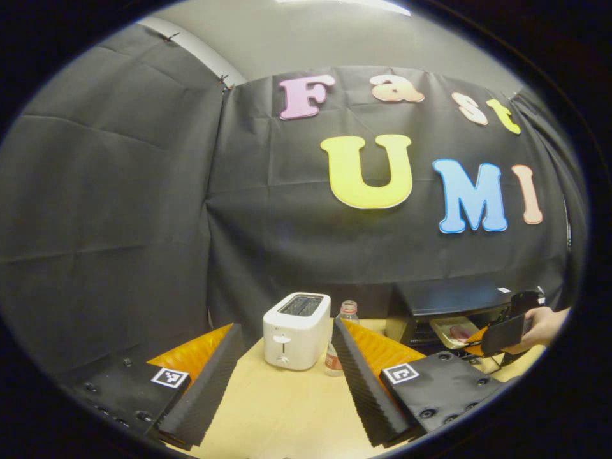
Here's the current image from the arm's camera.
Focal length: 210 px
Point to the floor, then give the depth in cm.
I don't see any floor in this image.
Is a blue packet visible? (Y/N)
N
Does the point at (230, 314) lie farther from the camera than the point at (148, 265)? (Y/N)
Y
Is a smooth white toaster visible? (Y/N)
Y
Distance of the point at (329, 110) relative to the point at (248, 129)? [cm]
40.5 centimeters
